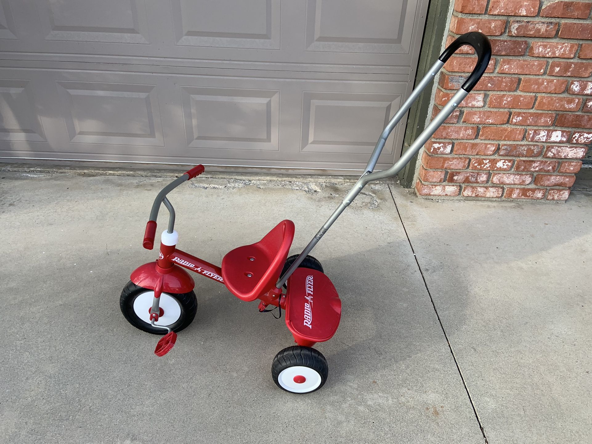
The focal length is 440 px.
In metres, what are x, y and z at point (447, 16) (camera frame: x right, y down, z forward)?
(1.01, -1.36, 2.92)

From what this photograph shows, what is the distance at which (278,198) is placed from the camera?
10.9 ft

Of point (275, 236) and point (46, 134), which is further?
point (46, 134)

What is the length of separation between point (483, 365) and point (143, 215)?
89.7 inches

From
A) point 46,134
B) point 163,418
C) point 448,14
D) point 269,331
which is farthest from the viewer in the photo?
point 46,134

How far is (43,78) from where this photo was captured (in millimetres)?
3217

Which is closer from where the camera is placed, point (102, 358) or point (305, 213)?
point (102, 358)

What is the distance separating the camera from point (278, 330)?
2211 mm

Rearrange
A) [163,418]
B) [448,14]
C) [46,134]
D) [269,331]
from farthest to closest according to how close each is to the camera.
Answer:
[46,134] > [448,14] > [269,331] > [163,418]

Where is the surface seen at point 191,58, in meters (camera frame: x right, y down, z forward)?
(-0.75, -1.17, 3.15)

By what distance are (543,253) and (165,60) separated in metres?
2.89

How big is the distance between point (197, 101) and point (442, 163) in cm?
187

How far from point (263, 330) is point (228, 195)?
1.39 meters

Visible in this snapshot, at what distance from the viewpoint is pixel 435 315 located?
92.0 inches

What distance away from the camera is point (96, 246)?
2709 millimetres

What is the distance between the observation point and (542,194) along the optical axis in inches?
133

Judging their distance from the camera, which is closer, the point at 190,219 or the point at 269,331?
the point at 269,331

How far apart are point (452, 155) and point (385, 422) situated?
2.06 meters

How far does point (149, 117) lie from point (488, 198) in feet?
8.78

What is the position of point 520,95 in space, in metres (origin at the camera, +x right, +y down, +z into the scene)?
(1.51, -0.85, 2.96)

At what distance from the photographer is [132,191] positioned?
3301 millimetres

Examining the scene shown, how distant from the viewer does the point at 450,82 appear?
2922mm

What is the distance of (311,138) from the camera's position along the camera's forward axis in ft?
11.4
